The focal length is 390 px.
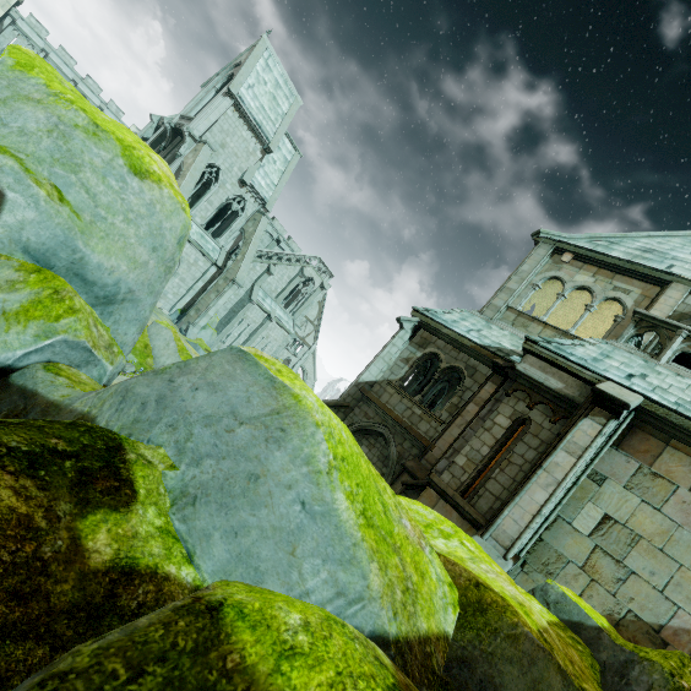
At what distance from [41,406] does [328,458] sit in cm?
191

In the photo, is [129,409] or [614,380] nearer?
[129,409]

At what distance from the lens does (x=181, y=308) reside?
32328 mm

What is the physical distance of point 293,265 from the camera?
39.3 metres

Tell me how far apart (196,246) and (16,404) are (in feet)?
102

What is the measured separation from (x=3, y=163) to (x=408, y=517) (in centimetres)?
398

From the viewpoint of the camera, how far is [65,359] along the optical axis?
9.79 feet

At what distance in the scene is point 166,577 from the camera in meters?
1.55

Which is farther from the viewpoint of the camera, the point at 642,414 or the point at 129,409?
the point at 642,414

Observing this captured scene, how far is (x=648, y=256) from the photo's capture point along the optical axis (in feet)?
47.4

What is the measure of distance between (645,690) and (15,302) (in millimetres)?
6484

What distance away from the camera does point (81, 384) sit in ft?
9.07

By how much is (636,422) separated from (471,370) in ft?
16.6

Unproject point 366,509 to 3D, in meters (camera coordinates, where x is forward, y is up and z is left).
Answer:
(2.13, -0.88, -0.11)

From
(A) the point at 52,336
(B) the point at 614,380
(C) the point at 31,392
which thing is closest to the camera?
(C) the point at 31,392

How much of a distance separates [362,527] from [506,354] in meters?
11.9

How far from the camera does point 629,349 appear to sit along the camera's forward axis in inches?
399

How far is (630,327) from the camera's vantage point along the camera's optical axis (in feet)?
34.4

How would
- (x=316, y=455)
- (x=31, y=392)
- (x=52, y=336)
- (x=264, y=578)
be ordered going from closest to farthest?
(x=264, y=578) < (x=316, y=455) < (x=31, y=392) < (x=52, y=336)

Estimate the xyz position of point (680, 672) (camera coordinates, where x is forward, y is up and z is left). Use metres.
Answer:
(4.06, -3.27, -3.35)

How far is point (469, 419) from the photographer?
12.2 meters

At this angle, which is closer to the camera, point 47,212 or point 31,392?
point 31,392

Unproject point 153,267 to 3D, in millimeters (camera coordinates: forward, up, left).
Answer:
(4232, 856, 2111)
